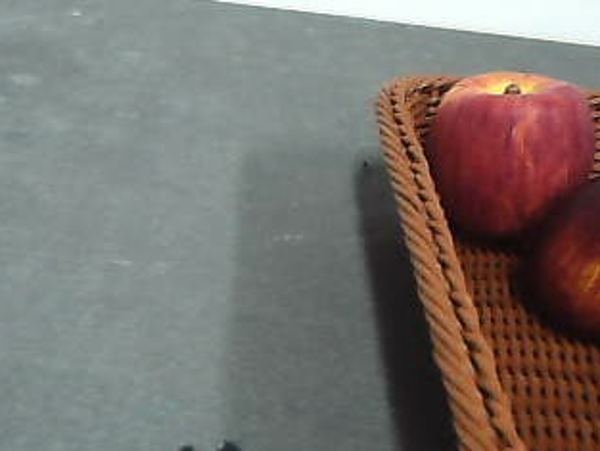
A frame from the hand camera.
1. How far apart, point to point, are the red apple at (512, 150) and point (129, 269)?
16.5 centimeters
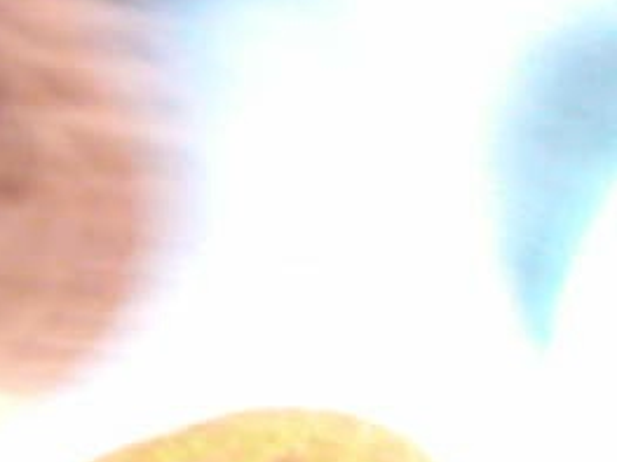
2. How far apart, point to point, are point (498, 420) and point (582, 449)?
2.4 centimeters
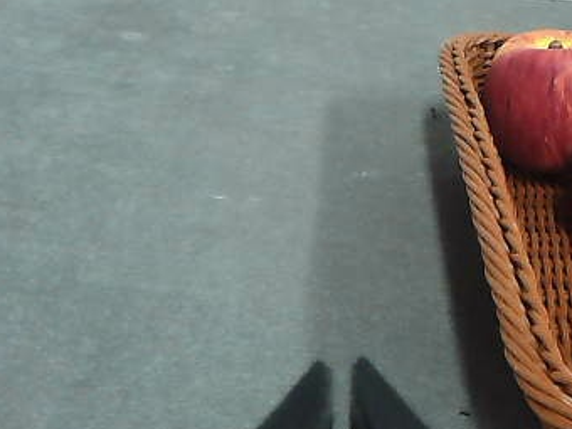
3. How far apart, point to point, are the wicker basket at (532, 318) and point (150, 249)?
17.4 centimeters
